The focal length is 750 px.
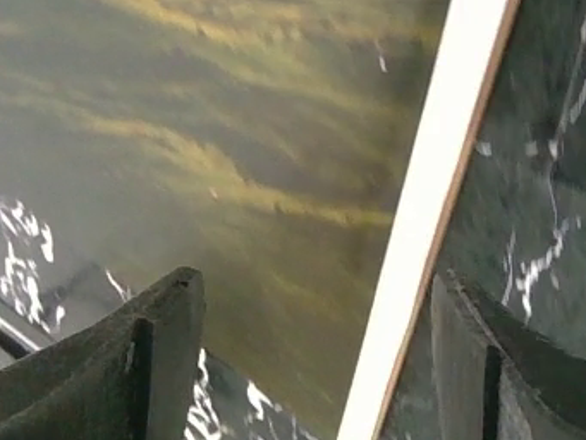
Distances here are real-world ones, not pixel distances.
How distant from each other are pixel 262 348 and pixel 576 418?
8.60 inches

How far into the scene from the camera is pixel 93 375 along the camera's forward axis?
3.57 inches

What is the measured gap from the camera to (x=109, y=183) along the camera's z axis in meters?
0.30

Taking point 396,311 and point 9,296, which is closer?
point 396,311

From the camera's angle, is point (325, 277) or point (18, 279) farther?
point (18, 279)

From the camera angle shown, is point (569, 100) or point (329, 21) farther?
point (329, 21)

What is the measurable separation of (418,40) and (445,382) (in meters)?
0.08

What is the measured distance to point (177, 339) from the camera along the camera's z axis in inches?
4.96

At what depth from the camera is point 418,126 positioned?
0.18m

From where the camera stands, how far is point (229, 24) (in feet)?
0.69

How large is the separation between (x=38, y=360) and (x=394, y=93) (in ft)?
0.37

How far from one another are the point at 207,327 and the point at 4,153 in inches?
5.22

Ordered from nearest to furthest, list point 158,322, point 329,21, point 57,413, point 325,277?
point 57,413
point 158,322
point 329,21
point 325,277

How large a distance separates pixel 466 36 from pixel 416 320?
95 mm

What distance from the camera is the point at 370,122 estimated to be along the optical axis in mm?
192

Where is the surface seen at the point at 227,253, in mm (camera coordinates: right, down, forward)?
(-23, 12, 270)

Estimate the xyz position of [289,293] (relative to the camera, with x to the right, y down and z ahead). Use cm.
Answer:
(-0.1, 2.5, 25.4)

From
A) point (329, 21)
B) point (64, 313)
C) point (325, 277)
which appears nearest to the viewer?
point (329, 21)

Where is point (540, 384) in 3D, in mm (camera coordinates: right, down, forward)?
(28, 19, 83)

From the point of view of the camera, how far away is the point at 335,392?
10.38 inches

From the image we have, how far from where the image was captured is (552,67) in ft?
0.51

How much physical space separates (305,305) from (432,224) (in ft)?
0.23

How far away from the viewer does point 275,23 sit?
0.652 ft
